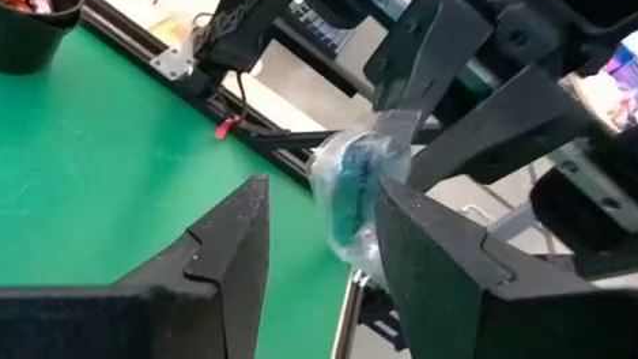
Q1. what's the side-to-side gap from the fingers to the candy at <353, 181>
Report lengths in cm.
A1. Right by 1.0 cm.

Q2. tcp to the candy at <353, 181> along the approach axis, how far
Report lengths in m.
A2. 0.022 m.

